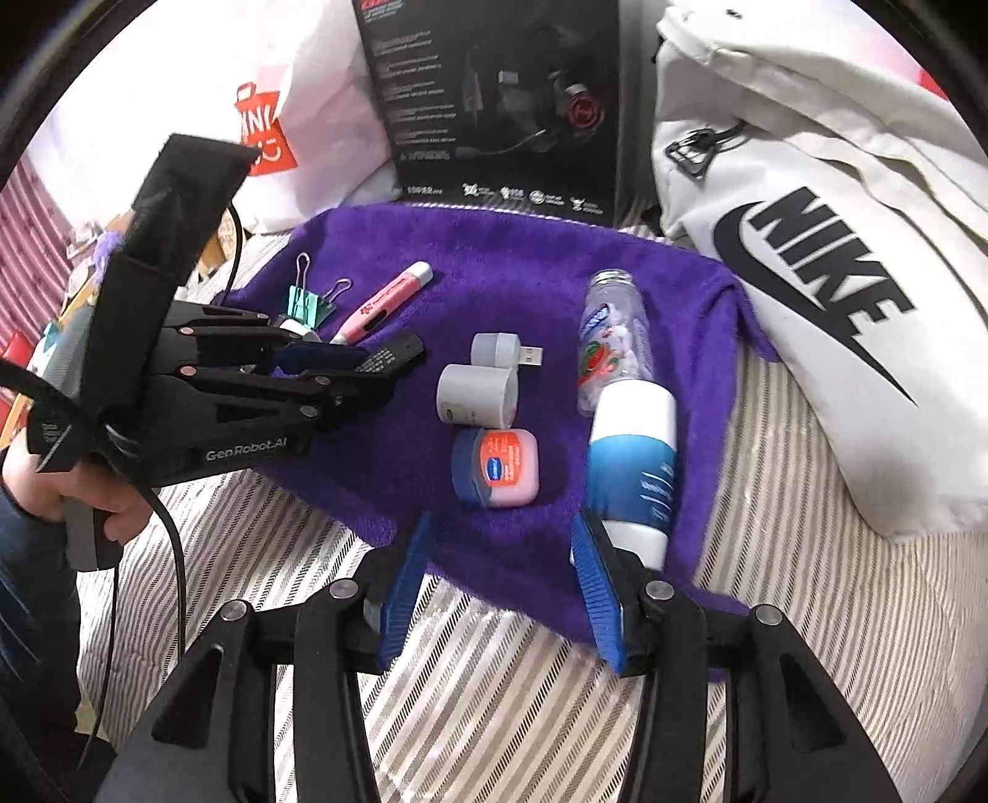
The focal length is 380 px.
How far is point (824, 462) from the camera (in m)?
0.155
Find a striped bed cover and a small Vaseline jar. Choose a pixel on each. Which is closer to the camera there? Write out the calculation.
Striped bed cover: pixel (488, 706), depth: about 12.4 cm
Small Vaseline jar: pixel (495, 464), depth: about 15.5 cm
Compare the depths: 12.4 < 15.5
Closer: striped bed cover
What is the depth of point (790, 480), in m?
0.155
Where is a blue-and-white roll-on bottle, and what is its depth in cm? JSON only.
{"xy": [633, 436], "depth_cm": 13.7}
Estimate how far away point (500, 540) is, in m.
0.157
